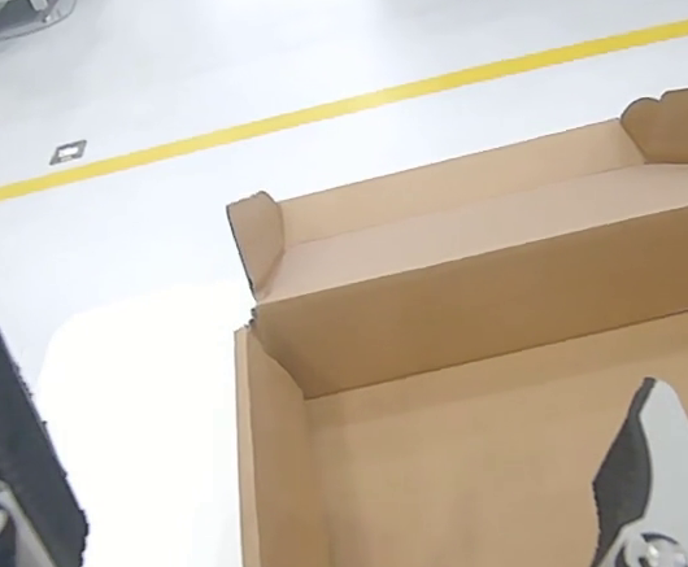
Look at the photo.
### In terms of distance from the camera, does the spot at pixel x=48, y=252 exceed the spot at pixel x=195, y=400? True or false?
true

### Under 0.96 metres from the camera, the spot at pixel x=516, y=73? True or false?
false

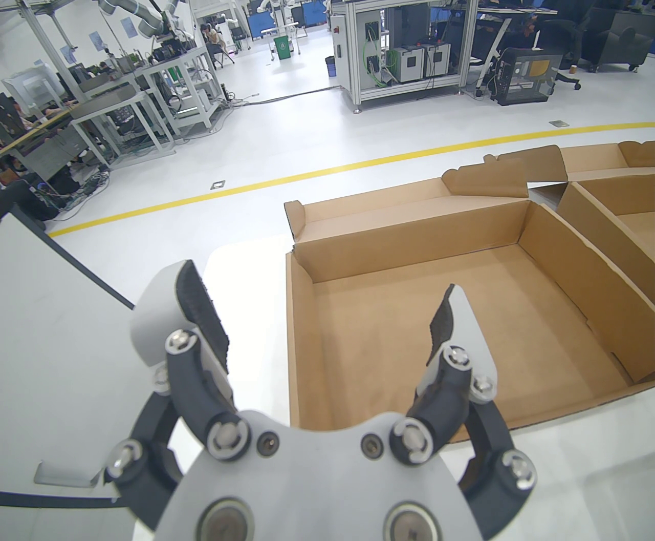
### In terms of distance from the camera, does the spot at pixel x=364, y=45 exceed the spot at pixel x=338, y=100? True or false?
false

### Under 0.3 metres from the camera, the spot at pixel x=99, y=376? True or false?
false

